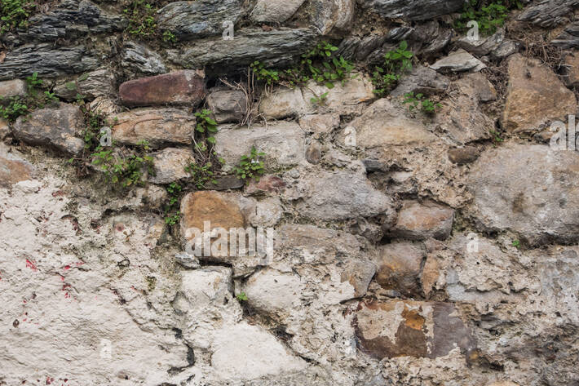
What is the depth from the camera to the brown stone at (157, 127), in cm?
277.1
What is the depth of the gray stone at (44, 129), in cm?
275.0
